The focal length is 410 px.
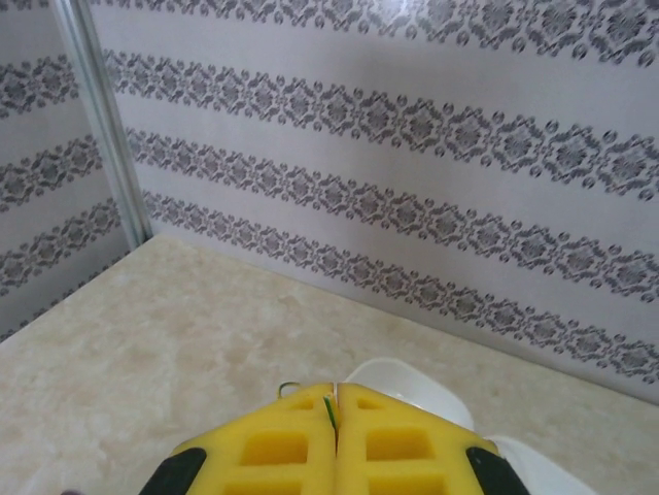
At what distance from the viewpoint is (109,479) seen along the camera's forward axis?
487 millimetres

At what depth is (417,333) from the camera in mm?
686

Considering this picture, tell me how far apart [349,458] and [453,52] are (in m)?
0.51

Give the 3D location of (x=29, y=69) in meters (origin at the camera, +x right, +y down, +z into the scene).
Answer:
(-0.463, -0.280, 0.618)

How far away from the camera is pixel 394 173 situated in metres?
0.58

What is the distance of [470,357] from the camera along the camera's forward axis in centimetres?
65.0

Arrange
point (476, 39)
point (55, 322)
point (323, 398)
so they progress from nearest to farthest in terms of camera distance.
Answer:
point (323, 398)
point (476, 39)
point (55, 322)

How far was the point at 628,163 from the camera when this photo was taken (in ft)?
1.48

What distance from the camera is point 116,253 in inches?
34.27

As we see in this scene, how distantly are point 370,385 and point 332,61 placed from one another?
1.461 ft

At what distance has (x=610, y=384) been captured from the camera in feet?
1.99

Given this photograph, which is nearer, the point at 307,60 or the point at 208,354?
the point at 307,60

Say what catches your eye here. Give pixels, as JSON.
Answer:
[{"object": "thin dark-green cable", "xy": [330, 409]}]

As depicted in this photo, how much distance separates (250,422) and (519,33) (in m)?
0.50

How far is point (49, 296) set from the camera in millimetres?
754

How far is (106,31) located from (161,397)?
0.59 metres

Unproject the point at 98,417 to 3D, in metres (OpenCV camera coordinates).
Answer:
(-0.317, 0.226, 0.548)

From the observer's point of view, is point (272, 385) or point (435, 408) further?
point (272, 385)
